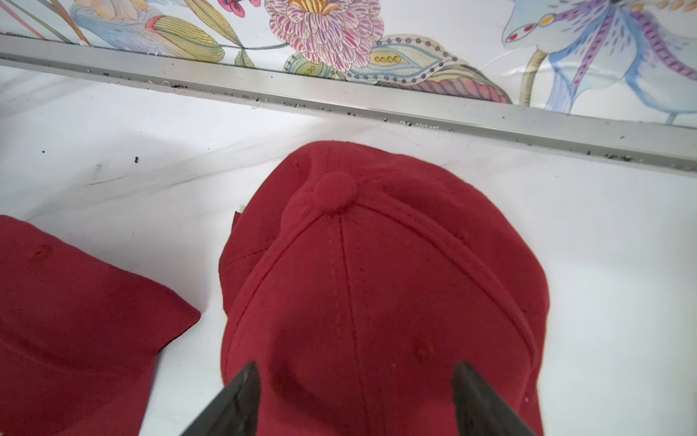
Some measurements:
From where the picture was taken, point (495, 308) is about 102 mm away.
From where the picture was taken, point (534, 16) is about 163 mm away.
From where the picture was taken, point (604, 237) is about 168 mm away.
